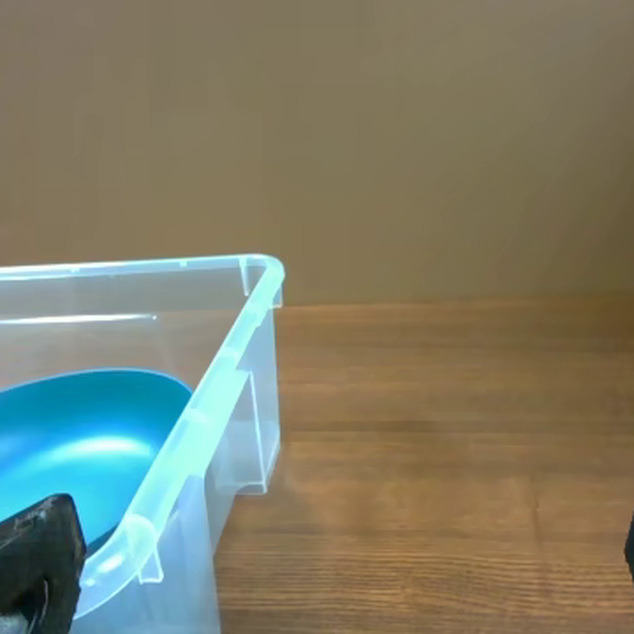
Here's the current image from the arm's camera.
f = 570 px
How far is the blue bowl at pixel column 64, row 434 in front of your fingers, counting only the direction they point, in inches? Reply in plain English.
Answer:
Measured along the approach axis, the fingertips are short of the blue bowl at pixel column 64, row 434 by 9.2 inches.
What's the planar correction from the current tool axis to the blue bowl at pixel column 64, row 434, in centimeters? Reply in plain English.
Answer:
To center the blue bowl at pixel column 64, row 434 on the tool axis, the gripper moves 20.3 centimeters to the left and 15.6 centimeters down.
